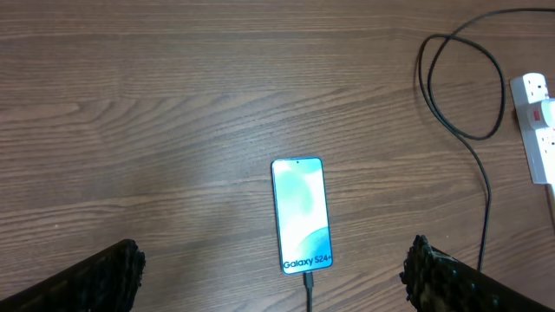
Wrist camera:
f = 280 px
the point at 146,16 camera depth (millimetres) = 379
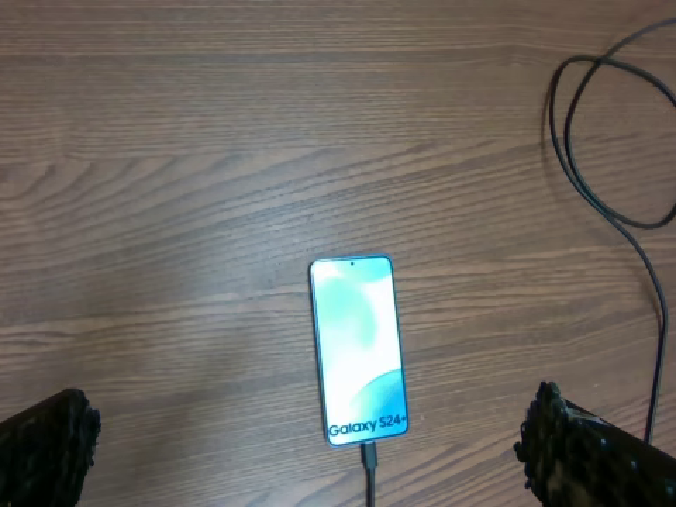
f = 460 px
the point at 257,411 camera depth (millimetres) = 373
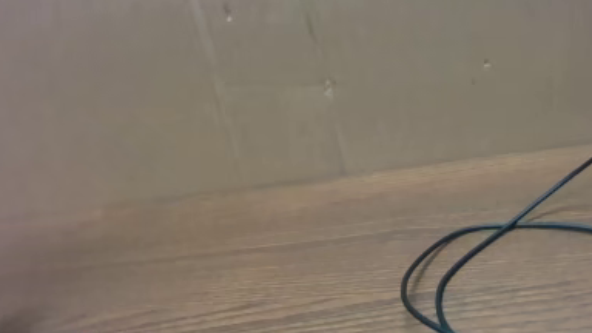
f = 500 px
the point at 150,73 camera depth (millimetres) = 688
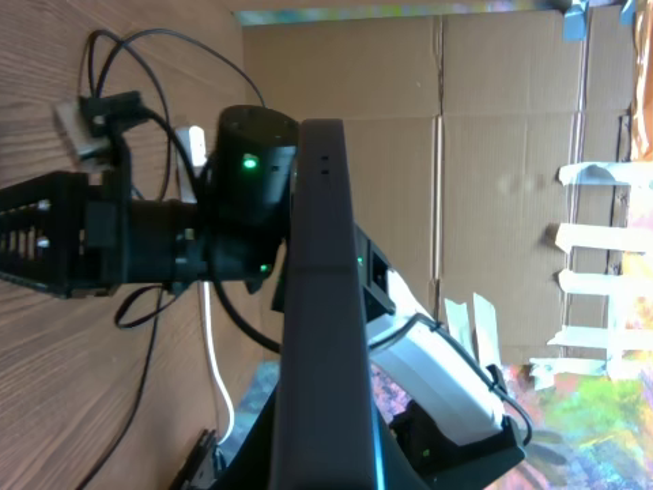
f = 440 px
the point at 442,422 camera depth (millimetres) = 402
